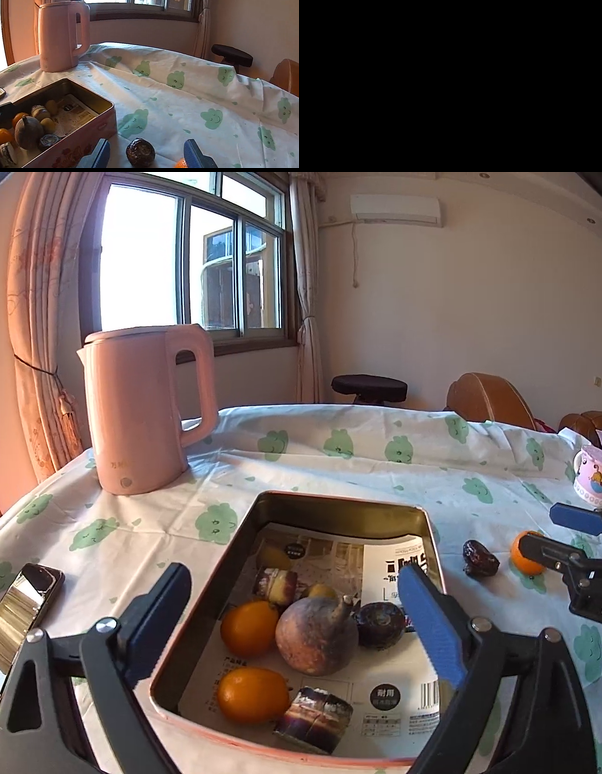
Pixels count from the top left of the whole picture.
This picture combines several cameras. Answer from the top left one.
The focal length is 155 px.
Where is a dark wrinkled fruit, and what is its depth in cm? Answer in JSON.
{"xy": [141, 152], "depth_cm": 17.6}
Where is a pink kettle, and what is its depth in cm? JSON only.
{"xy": [60, 36], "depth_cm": 36.8}
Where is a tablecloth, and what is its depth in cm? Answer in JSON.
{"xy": [169, 104], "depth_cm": 30.4}
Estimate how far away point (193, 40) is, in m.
2.116
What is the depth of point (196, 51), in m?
2.167
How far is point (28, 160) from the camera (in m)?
0.160
